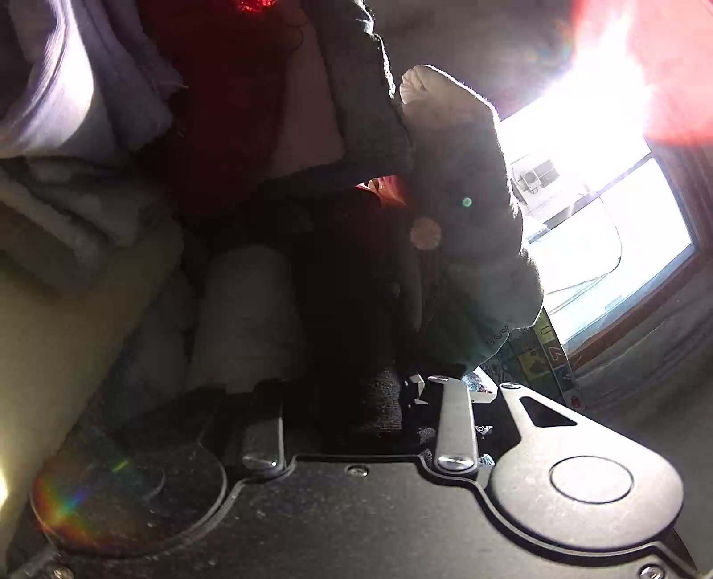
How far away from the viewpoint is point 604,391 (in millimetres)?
1451

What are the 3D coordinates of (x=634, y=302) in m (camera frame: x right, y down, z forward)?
(1.623, 0.088, 1.445)

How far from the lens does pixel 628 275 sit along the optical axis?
4.770 feet

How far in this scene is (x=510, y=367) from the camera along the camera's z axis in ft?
5.476

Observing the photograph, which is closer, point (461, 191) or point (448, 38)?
point (461, 191)

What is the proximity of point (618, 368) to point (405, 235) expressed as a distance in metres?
1.924

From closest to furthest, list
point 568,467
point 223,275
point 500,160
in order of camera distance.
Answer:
point 568,467 → point 223,275 → point 500,160

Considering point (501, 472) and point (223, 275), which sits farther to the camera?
point (223, 275)

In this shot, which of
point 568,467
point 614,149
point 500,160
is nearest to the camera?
point 568,467

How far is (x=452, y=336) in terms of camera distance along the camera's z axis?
31.8 cm

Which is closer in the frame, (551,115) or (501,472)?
(501,472)

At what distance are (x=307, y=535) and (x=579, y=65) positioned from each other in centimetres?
229.3

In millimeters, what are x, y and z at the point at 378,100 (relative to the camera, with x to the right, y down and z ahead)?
(9, -78, 124)

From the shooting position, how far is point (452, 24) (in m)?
1.481

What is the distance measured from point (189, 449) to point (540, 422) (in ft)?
0.286

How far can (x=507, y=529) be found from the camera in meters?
0.040

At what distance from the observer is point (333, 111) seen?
0.122 m

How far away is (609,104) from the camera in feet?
4.403

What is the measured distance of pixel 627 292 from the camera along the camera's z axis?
58.06 inches

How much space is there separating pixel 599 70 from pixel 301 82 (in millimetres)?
2266

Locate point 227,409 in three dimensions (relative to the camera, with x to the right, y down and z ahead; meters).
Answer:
(-0.035, 0.033, 0.080)

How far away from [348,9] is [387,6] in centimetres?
185.2

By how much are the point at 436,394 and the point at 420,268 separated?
17.5 centimetres
